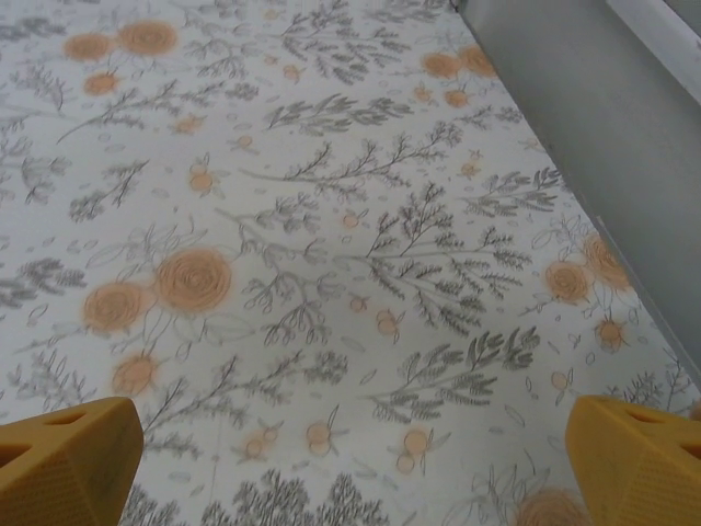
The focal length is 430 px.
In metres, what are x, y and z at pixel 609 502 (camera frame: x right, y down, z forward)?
(0.049, 0.045, 0.081)

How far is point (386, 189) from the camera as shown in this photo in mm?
281

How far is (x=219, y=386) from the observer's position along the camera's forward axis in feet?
0.688

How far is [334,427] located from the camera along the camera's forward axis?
208mm

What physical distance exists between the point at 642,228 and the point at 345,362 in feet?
0.831

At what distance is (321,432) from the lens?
0.207m

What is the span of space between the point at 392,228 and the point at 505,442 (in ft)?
0.438

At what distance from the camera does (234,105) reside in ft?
0.972

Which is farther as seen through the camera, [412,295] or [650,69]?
[650,69]

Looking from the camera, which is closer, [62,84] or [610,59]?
[62,84]

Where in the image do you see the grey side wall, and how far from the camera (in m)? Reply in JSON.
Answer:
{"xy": [613, 132], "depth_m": 0.332}

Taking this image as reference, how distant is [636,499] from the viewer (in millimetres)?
73

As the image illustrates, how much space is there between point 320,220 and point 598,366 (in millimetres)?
182

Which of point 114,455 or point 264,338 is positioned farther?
point 264,338

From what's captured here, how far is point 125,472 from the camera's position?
0.293 feet

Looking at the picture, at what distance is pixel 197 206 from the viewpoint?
25.5 centimetres

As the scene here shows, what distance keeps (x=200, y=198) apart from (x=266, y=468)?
0.155m

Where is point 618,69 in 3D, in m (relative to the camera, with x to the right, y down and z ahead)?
(0.200, -0.144, 0.320)
